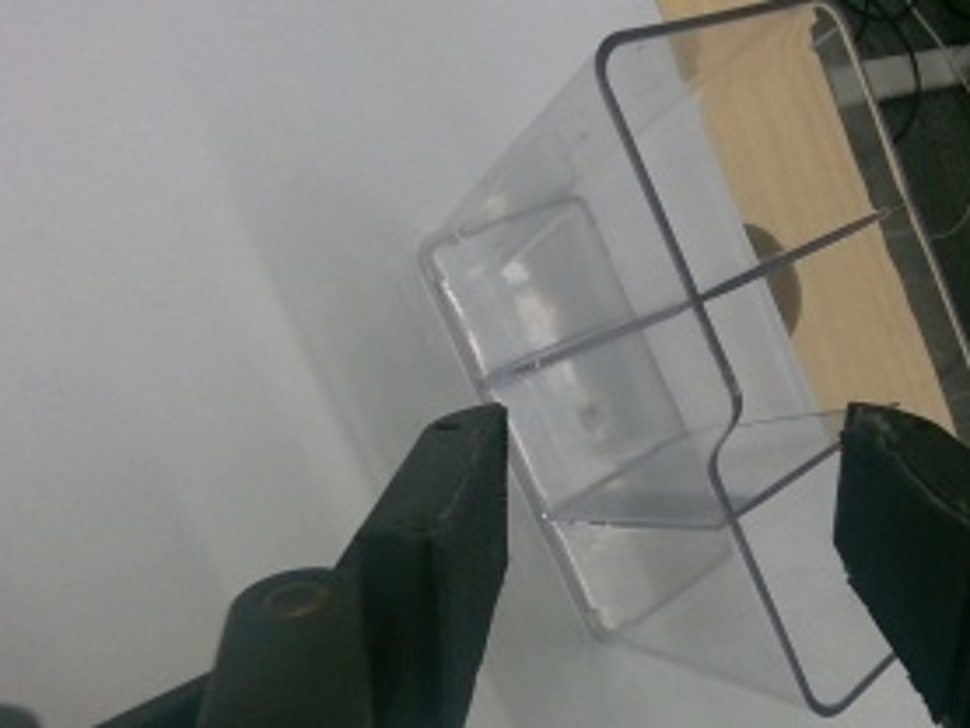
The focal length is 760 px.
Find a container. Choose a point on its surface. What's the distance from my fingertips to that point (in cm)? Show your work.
Where the fingertips would meet: at (664, 463), depth ~ 11.2 cm
Container: at (597, 271), depth ~ 14.8 cm
Forward = object depth - fingertip depth = 14.8 - 11.2 = 3.6 cm
Right of the fingertips ~ -1.0 cm
Down from the fingertips ~ -3.5 cm
Straight-line distance = sqrt(forward**2 + right**2 + down**2) = sqrt(3.6**2 + (-1.0)**2 + (-3.5)**2) = 5.1 cm
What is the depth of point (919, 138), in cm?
130.4
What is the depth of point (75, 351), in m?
0.164
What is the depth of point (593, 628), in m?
0.218
